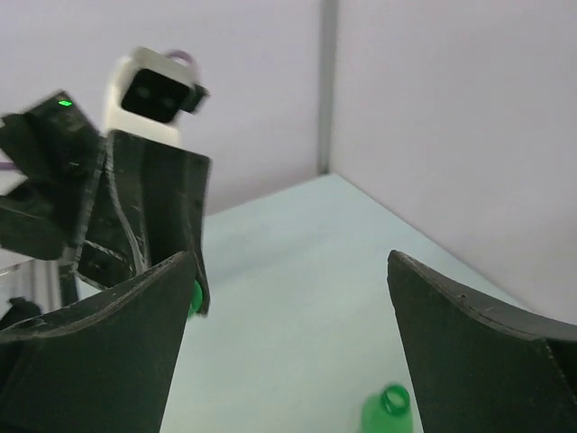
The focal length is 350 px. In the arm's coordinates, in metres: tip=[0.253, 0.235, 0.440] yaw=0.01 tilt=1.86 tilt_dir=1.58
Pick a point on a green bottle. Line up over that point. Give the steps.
Green bottle: at (385, 414)
Spot straight below the gripper: below the image
Gap right in the image ≈ 0.097 m
Gap up in the image ≈ 0.075 m
Image right, in the arm's axes = (cos(yaw), sin(yaw)) = (cos(0.01), sin(0.01)) = (1.000, 0.010)
Image up, in the arm's axes = (-sin(yaw), cos(yaw)) = (-0.010, 1.000)
Move = gap right × image right + gap up × image up = 0.097 × (1.000, 0.010) + 0.075 × (-0.010, 1.000) = (0.096, 0.076) m
Goal = tip + move = (0.253, 0.235) + (0.096, 0.076) = (0.349, 0.311) m
Length of the move = √(0.096² + 0.076²) = 0.122 m
Lined up before moving (within 0.02 m)? 0.122 ≥ 0.02, so no
